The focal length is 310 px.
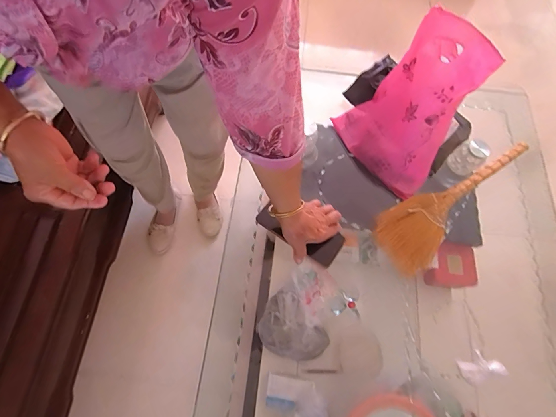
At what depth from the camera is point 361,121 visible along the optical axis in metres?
0.674

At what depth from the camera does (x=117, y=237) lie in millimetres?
849

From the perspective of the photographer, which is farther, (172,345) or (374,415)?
(172,345)

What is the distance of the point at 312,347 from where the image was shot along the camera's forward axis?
68.7 centimetres

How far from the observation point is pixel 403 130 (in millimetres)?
600

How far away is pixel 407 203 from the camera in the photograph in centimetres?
62.5

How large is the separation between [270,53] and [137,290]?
96.9 cm

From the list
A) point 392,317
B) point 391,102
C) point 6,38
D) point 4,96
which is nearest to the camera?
point 6,38

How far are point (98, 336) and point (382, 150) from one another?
97.1 centimetres

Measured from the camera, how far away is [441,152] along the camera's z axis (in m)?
0.661

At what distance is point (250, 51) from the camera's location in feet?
0.783

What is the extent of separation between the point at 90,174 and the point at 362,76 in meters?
0.575

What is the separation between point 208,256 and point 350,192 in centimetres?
51.4

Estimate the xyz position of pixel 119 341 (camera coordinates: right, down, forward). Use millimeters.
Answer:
(-500, 419, 947)

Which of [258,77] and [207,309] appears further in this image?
[207,309]

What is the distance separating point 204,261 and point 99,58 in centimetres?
73.5

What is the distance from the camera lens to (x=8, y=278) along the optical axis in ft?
2.343

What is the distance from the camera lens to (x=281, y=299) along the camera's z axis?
70.2 centimetres

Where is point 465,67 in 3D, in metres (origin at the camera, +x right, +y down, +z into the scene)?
(0.319, -0.242, 0.558)

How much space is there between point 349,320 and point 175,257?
2.017ft

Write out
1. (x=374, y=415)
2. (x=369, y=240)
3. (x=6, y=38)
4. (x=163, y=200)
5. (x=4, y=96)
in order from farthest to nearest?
(x=163, y=200) → (x=369, y=240) → (x=374, y=415) → (x=4, y=96) → (x=6, y=38)

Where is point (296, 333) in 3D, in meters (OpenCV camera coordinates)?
(0.038, 0.274, 0.689)

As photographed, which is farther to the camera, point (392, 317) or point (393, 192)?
point (392, 317)
